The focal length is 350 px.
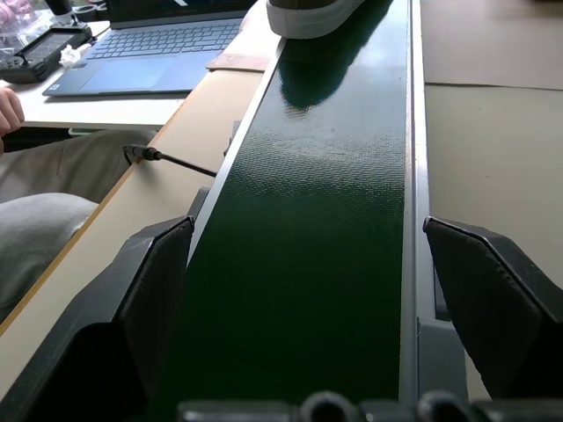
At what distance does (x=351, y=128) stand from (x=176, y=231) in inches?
4.97

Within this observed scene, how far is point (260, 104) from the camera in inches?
8.55

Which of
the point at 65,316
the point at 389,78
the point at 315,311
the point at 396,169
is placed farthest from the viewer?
the point at 389,78

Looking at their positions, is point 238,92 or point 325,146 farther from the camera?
point 238,92

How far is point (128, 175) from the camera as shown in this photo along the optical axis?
0.275m

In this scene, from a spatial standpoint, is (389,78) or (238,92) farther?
(238,92)

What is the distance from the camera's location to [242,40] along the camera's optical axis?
0.381 metres

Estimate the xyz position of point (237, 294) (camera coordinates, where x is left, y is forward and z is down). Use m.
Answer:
(0.017, 0.134, 0.032)

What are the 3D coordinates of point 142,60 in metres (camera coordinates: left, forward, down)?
(0.218, 0.536, -0.237)

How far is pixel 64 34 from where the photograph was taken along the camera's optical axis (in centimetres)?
59.6

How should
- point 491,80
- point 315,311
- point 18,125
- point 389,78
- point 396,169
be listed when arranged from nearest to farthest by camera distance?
point 315,311, point 396,169, point 389,78, point 491,80, point 18,125

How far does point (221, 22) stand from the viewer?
0.577 meters

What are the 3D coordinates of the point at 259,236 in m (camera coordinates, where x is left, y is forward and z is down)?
(0.010, 0.151, 0.010)

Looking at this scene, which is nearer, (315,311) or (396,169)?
(315,311)

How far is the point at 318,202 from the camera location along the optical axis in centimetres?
15.7

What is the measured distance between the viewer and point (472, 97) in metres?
0.265

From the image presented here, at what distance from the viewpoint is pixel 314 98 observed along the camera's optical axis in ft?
0.693

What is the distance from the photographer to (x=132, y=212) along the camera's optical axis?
0.249 meters

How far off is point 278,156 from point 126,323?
0.132 meters

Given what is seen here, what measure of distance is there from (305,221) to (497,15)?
0.342 metres

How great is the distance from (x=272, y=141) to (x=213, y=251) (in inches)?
2.90

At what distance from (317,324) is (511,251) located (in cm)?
7.0

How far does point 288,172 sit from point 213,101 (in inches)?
7.13
